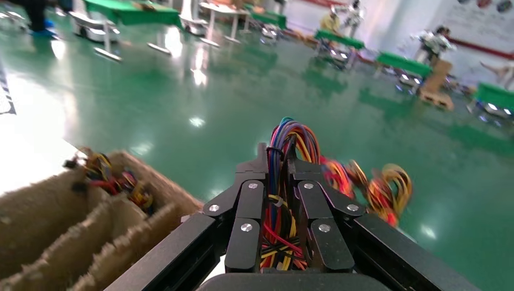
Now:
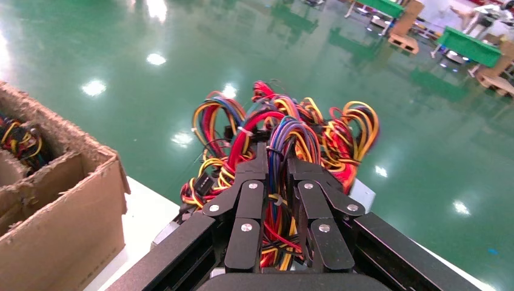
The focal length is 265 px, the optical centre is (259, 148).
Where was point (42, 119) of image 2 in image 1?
[152, 179]
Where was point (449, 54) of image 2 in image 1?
[488, 108]
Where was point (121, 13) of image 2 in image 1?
[172, 85]
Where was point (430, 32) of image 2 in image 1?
[463, 88]
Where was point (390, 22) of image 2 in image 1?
[419, 81]
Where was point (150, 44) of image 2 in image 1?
[194, 110]
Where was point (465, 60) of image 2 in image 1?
[507, 113]
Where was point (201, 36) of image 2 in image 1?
[241, 101]
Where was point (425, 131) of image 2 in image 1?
[471, 187]
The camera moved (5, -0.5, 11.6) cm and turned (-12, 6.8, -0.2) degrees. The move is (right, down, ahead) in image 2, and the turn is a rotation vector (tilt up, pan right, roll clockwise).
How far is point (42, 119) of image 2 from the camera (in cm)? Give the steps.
Match in image 1: (152, 179)
Lens distortion: small
With the camera's turn undone = (152, 179) rotated by (12, -6.8, 0.2) degrees = (114, 123)
Parallax in x = 114 − 42 = 72 px
Pixels from centre = 114 − 259 = -145 px
Depth = (focal length × move right − pixels from centre × move ahead) / parallax = (265 × 5 − (-145) × 11.6) / 72 = (1325 − (-1682)) / 72 = 3007 / 72 = 41.8 cm
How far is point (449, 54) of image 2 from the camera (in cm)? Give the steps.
Match in image 1: (488, 108)
Lens distortion: small
With the camera's turn undone = (488, 108) rotated by (12, -6.8, 0.2) degrees = (448, 56)
Parallax in y = 56 − 54 = 2 px, too small to triangulate
Estimated depth ≈ 521.3 cm
